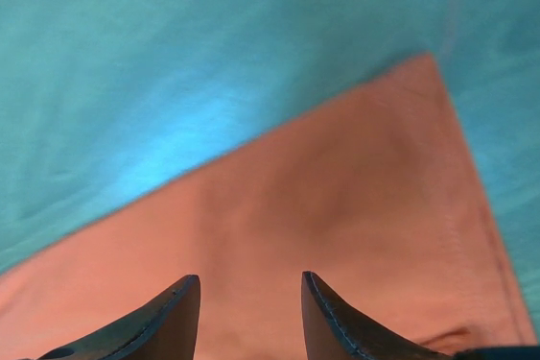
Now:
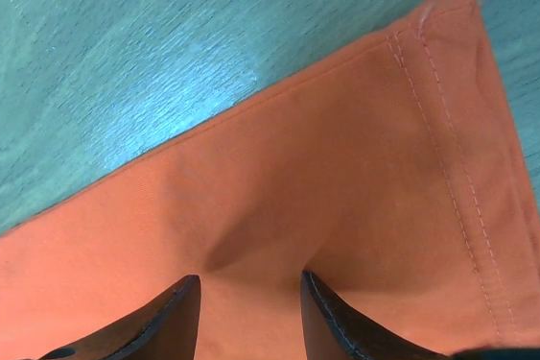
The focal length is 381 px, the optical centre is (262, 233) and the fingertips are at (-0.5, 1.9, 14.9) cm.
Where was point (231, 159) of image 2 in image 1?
[254, 178]
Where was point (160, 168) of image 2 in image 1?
[197, 184]
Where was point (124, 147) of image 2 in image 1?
[167, 168]
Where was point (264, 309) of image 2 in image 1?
[278, 304]
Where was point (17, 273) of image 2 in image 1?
[66, 276]
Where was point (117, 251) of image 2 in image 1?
[156, 255]
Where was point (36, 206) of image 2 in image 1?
[89, 217]
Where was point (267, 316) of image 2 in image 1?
[280, 310]
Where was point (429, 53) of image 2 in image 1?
[405, 101]
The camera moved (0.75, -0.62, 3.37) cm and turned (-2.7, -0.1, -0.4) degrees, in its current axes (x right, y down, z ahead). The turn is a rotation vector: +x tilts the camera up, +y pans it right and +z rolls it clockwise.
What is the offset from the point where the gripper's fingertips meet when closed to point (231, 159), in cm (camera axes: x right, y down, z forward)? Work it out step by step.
In image 1: (254, 178)
Lens distortion: small
Corrected for the turn = (254, 178) rotated by (2.7, 0.1, 0.4) degrees = (255, 159)
Shift in x = 255 - 231 = 24 px
Pixels from centre = 255 - 262 = -7 px
Depth = (focal length * move right - pixels from centre * move ahead) / shift = (381 * 0.75 - (-7) * 3.37) / 24 = (285.75 - (-23.59)) / 24 = 309.34 / 24 = 12.9 cm
Right of the camera = (x - centre x) * depth / focal length = (231 - 262) * 12.9 / 381 = -1.0 cm
Down from the camera = (y - centre y) * depth / focal length = (159 - 233) * 12.9 / 381 = -2.5 cm
From the fingertips = (right, down, depth) - fingertips = (-1.0, -2.5, 12.9) - (-0.5, 1.9, 14.9) = (-0.5, -4.4, -2.0) cm
Would closing now pinch that exact spot? no
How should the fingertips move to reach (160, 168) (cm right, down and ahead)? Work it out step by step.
In image 1: (197, 184)
Lens distortion: small
Corrected for the turn = (197, 184) rotated by (2.7, 0.1, 0.4) degrees = (198, 165)
Shift in x = 198 - 160 = 38 px
Pixels from centre = 198 - 262 = -64 px
Depth = (focal length * move right - pixels from centre * move ahead) / shift = (381 * 0.75 - (-64) * 3.37) / 38 = (285.75 - (-215.68)) / 38 = 501.43 / 38 = 13.2 cm
Right of the camera = (x - centre x) * depth / focal length = (160 - 262) * 13.2 / 381 = -3.5 cm
Down from the camera = (y - centre y) * depth / focal length = (168 - 233) * 13.2 / 381 = -2.3 cm
From the fingertips = (right, down, depth) - fingertips = (-3.5, -2.3, 13.2) - (-0.5, 1.9, 14.9) = (-3.0, -4.2, -1.7) cm
Would closing now pinch that exact spot? no
